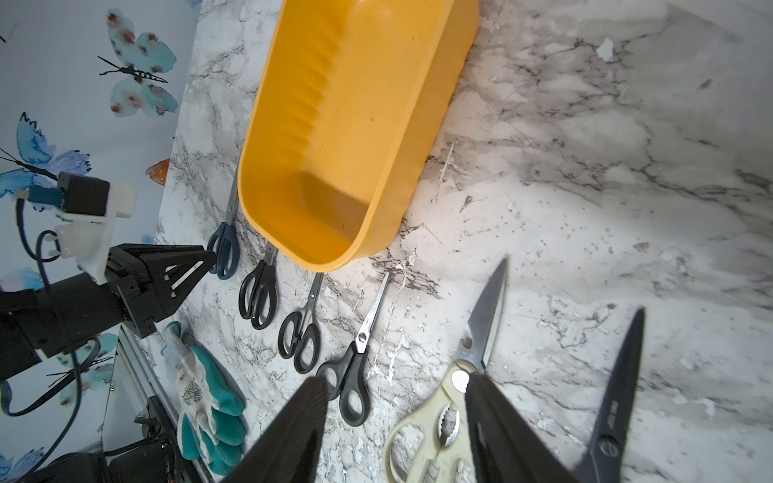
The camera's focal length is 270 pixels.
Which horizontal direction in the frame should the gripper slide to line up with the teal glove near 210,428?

left

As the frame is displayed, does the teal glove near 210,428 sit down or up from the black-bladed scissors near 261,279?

down

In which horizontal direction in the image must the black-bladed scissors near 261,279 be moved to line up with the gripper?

right

